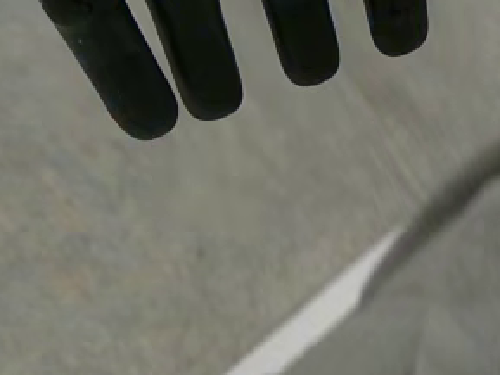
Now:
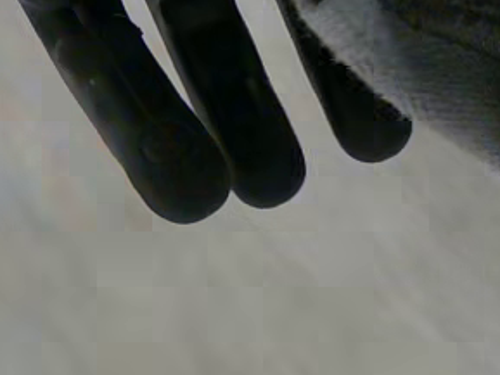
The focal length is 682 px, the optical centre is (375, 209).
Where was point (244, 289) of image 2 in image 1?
[53, 80]
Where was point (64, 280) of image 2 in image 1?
out of view
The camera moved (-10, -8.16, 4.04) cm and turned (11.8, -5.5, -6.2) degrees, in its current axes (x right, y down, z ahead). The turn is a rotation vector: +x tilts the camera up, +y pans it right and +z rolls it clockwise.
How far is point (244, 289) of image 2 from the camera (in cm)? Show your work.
Same point in image 1: (53, 80)
Lens distortion: small
Without the rotation = (53, 80) rotated by (-11.8, 5.5, 6.2) degrees = (143, 196)
Disparity in x = 143 - 244 = -101 px
Pixels from centre = 143 - 375 = -232 px
Depth = (focal length * move right - pixels from centre * move ahead) / disparity = (682 * (-10) - (-232) * 4.04) / (-101) = (-6820 - (-937.28)) / (-101) = -5882.72 / (-101) = 58.2 cm
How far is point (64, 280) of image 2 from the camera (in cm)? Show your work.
Same point in image 1: out of view, so can't triangulate
Depth by eye ≈ 53.4 cm
